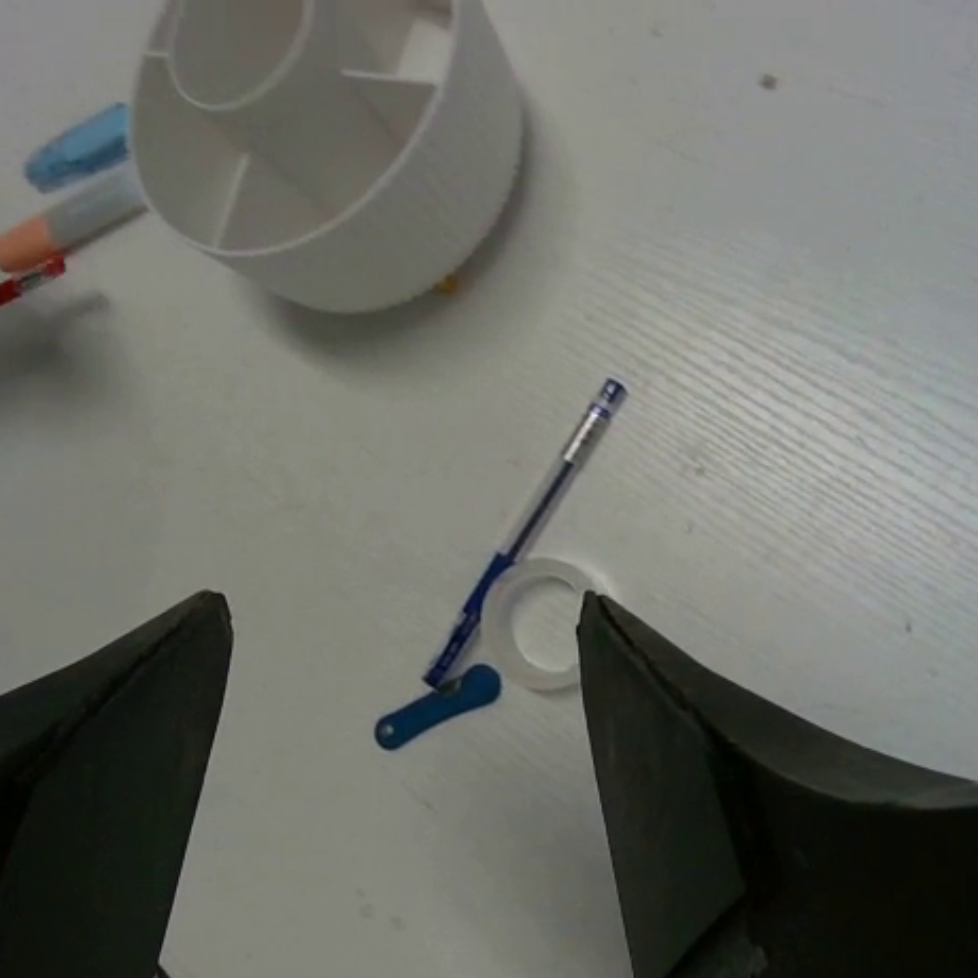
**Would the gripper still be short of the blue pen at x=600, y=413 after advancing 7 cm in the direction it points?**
Yes

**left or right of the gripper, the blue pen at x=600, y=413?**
Right!

